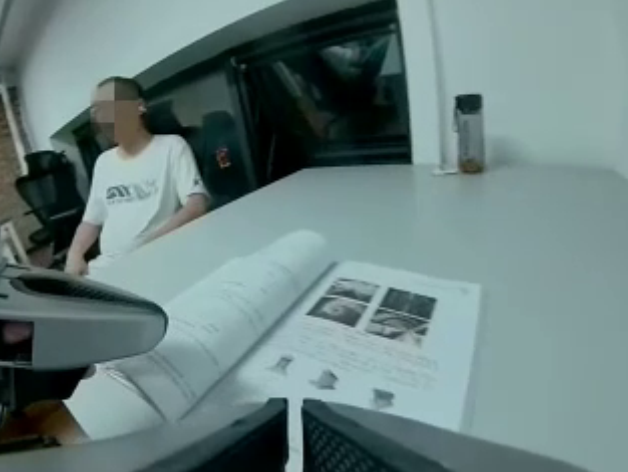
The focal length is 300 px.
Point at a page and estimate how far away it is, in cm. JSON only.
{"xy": [378, 338], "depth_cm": 24.3}
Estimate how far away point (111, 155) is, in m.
1.140
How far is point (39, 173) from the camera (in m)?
1.602
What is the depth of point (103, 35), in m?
1.457
